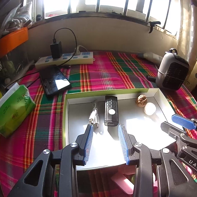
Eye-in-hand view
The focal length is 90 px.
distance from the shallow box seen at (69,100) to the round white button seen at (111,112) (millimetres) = 96
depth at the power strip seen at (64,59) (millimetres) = 328
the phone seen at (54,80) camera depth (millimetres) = 262
